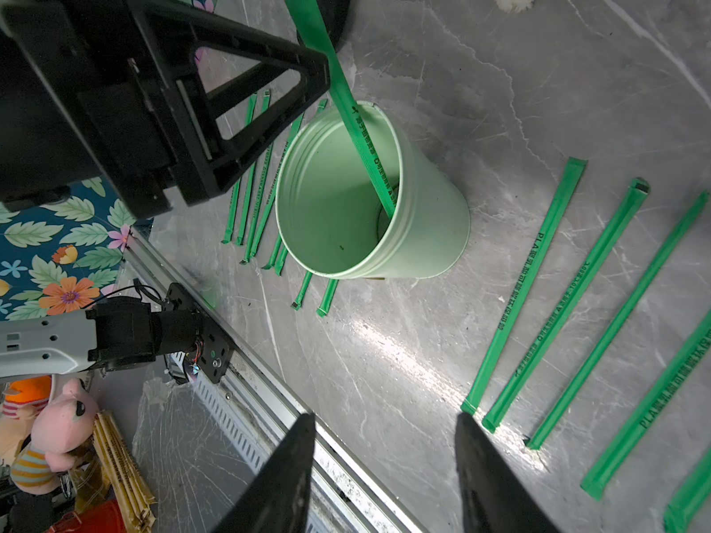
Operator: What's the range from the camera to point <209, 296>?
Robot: Approximately 52.8 cm.
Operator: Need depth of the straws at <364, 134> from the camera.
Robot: Approximately 19.1 cm.
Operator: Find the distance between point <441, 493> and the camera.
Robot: Approximately 29.7 cm.
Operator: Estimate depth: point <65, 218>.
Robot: Approximately 61.7 cm.
